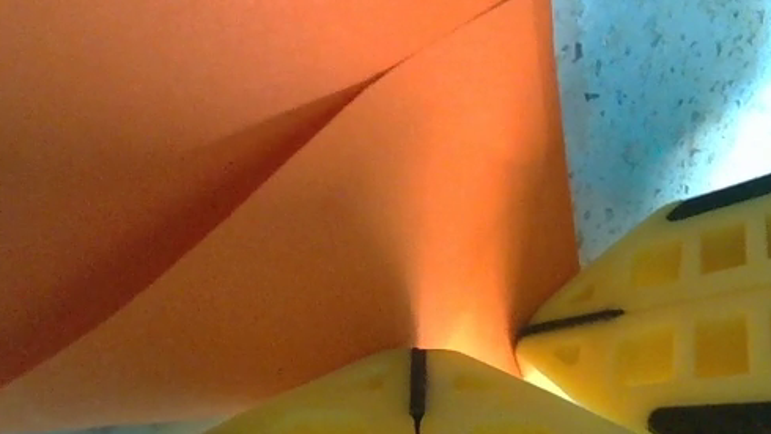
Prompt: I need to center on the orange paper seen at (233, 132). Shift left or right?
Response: left

